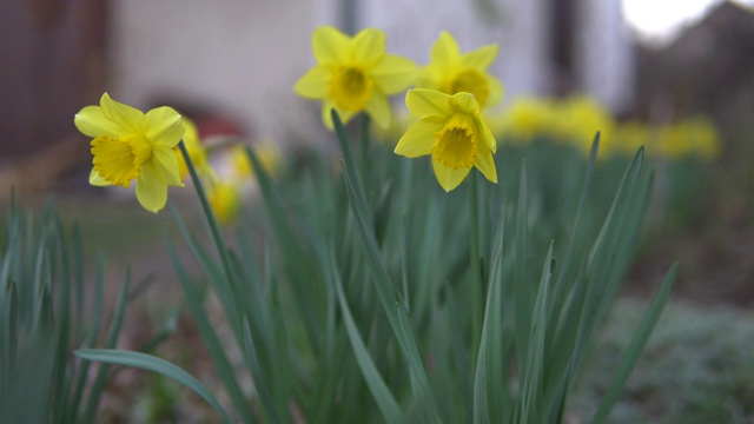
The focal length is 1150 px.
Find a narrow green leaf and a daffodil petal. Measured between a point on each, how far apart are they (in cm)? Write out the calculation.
Narrow green leaf: pixel (523, 272), depth ~ 76.8 cm
Daffodil petal: pixel (420, 138), depth ~ 72.4 cm
Difference in the image plane ~ 11.3 cm
Depth difference = 76.8 - 72.4 = 4.4 cm
Total distance = sqrt(difference in the image plane**2 + depth difference**2) = sqrt(11.3**2 + 4.4**2) = 12.1 cm
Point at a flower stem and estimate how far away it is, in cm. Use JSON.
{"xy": [476, 264], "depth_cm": 75.1}
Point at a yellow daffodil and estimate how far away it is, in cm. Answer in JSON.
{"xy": [355, 74], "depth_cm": 85.5}
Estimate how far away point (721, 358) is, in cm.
114.1
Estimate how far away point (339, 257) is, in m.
0.853
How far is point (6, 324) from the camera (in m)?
0.736
